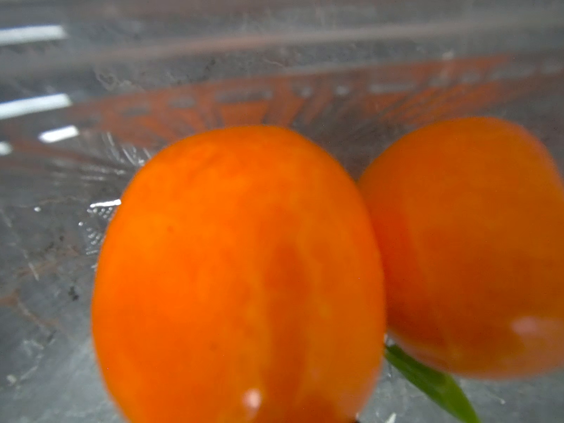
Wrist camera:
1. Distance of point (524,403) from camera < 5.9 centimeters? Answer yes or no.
no
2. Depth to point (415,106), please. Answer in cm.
around 10.1 centimeters
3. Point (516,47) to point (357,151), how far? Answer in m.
around 0.085 meters
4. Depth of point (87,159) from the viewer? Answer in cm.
around 8.4 centimeters
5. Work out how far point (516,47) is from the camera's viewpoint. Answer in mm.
around 106 millimeters
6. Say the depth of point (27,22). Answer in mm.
around 78 millimeters
